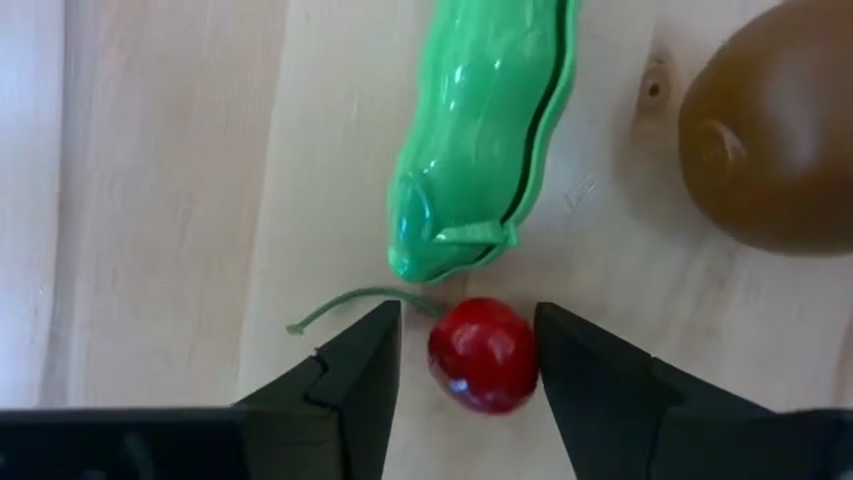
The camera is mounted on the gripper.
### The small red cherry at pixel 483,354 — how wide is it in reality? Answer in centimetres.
approximately 2.7 cm

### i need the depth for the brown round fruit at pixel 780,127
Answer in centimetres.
approximately 7.1 cm

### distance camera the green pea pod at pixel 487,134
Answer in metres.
approximately 0.083 m

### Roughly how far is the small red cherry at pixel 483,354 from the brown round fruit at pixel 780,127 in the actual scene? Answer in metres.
approximately 0.069 m

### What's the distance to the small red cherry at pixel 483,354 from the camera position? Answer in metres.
approximately 0.096 m

